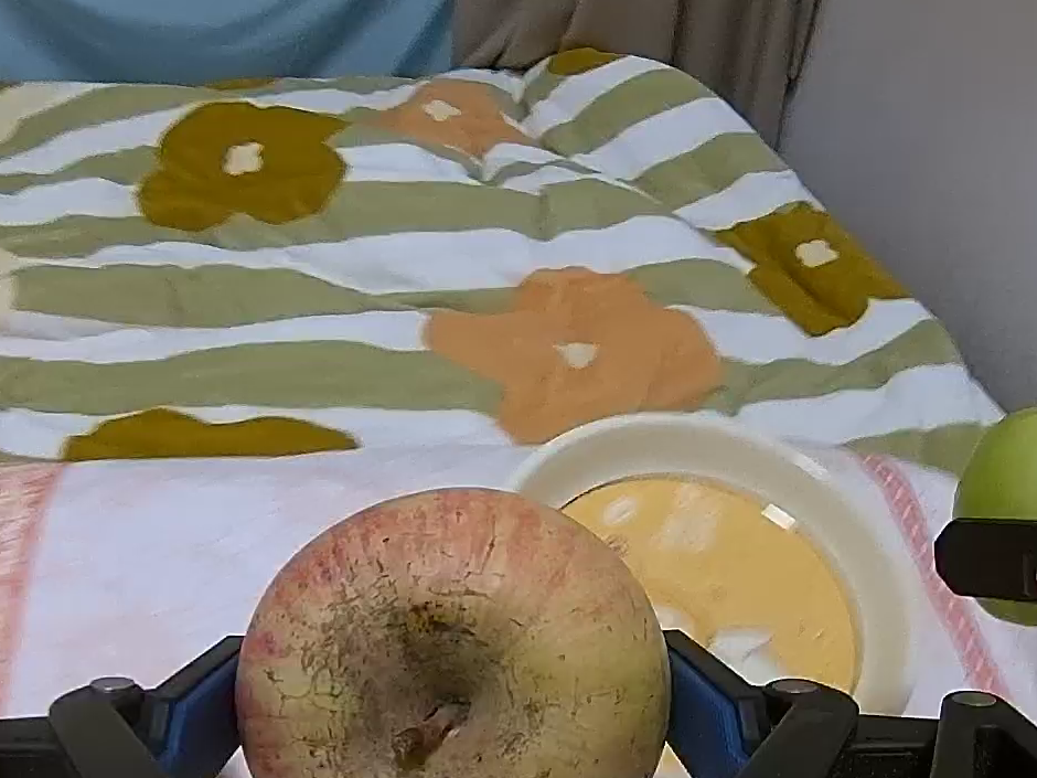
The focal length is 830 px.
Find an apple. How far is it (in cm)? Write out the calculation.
Location: (453, 679)
Endpoints: (236, 682), (669, 682)
Apparent span = 669 - 236 = 433 px
Real span ~ 6.6 cm
Distance = focal length * real span / apparent span = 830 * 6.6 / 433 = 12.7 cm
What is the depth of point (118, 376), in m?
0.722
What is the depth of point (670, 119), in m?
1.050
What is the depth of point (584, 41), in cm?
115.4
